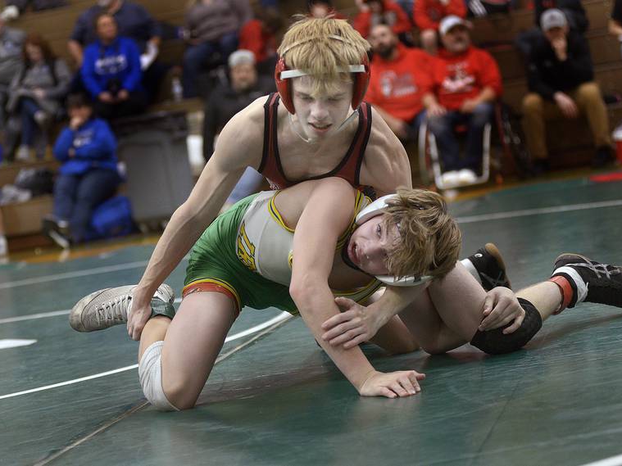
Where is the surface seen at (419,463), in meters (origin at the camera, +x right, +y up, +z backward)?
(0.22, -0.47, -3.86)

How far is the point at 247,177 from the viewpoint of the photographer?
615 inches

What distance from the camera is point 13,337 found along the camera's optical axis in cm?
841

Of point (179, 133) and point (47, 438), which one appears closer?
point (47, 438)

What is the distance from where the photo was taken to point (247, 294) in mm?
6066

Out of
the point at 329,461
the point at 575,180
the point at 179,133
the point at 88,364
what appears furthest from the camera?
the point at 179,133

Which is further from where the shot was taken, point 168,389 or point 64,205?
point 64,205

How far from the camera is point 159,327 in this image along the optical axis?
590cm

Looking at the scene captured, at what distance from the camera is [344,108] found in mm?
5028

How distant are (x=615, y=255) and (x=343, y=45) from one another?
3.08 metres

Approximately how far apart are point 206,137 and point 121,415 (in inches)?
451

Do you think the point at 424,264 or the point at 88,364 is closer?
the point at 424,264

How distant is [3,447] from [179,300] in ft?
13.6

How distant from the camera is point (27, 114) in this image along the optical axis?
19800 mm

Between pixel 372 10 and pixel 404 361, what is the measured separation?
11117mm

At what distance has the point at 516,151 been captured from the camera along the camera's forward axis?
16247mm

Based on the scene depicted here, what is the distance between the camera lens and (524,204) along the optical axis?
41.9 ft

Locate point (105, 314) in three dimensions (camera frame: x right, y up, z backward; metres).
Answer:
(-0.70, -0.28, -6.37)

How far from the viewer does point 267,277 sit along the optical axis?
579cm

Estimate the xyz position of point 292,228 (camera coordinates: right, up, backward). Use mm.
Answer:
(-56, 15, -5588)

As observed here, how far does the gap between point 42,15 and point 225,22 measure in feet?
13.1

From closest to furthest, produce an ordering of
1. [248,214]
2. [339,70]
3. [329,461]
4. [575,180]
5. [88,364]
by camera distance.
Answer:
[329,461], [339,70], [248,214], [88,364], [575,180]

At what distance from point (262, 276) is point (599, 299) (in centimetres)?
107
